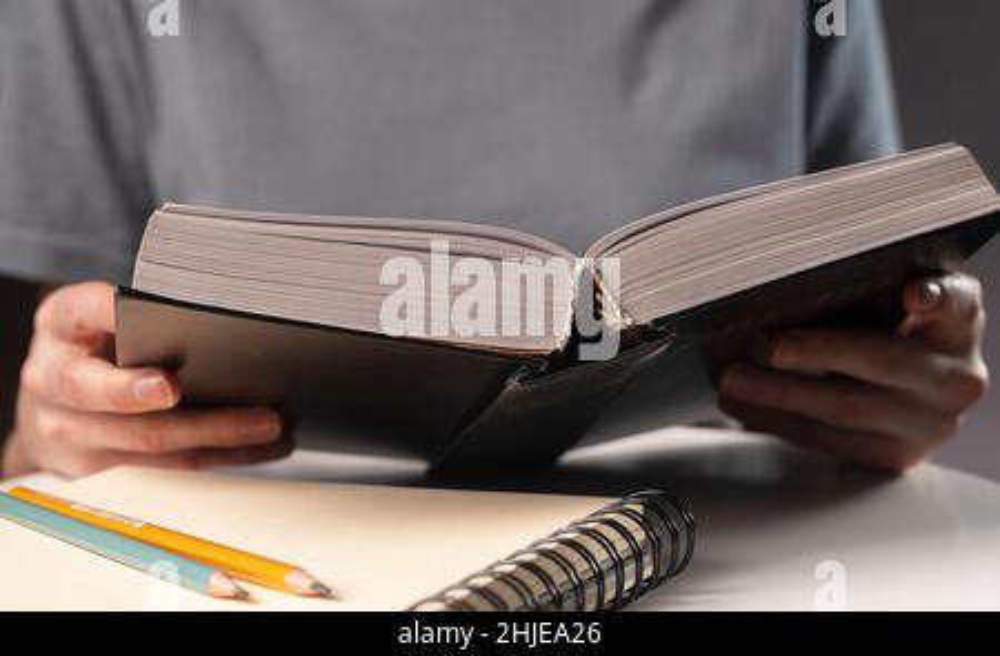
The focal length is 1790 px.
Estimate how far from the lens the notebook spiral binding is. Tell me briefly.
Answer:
Approximately 66.7 centimeters.
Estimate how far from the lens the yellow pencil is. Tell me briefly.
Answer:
Maybe 69.7 centimeters.
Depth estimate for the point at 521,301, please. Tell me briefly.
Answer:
Maybe 72.0 centimeters.
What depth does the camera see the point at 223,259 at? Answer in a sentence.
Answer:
The depth is 75.1 centimeters.
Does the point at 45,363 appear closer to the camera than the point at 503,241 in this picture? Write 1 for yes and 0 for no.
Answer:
0
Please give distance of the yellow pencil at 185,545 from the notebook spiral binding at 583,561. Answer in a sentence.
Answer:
It comes to 15.7 centimeters.
